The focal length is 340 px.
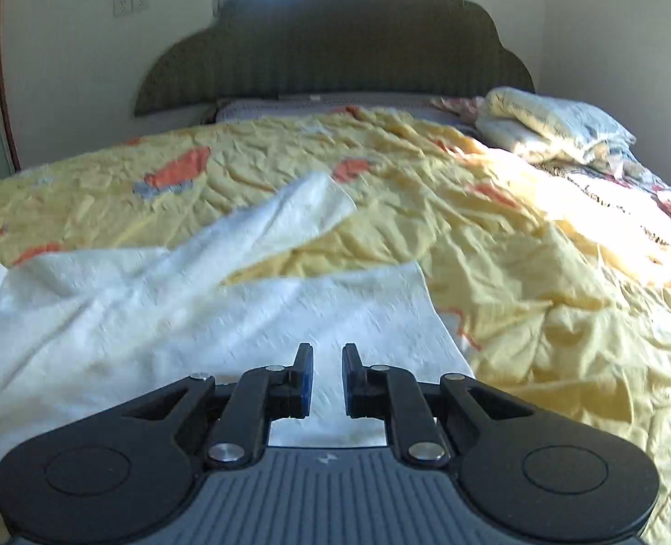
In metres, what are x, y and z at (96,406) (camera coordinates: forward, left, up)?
(0.151, 0.137, -0.077)

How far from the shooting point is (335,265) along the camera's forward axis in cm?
27.0

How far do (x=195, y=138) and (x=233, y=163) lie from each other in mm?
224

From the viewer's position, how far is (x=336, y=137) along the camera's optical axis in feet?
1.929

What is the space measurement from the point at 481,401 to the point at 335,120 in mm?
727

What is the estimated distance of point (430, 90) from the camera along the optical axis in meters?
1.488

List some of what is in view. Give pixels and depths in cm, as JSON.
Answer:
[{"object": "pants", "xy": [194, 331], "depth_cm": 20.1}, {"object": "dark scalloped headboard", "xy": [331, 44], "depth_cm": 125.2}]

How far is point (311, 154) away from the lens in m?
0.507

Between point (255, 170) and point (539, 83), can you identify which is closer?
point (255, 170)

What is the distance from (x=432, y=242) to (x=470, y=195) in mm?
100

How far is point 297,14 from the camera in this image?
1.139 m

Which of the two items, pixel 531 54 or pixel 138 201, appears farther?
pixel 531 54

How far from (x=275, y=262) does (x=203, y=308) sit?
0.078m

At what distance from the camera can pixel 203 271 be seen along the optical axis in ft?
0.773

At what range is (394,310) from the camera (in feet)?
0.710

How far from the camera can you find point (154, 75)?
1124mm

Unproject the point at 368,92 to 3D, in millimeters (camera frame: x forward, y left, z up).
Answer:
(1406, -156, 819)

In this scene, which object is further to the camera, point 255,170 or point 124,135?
point 124,135
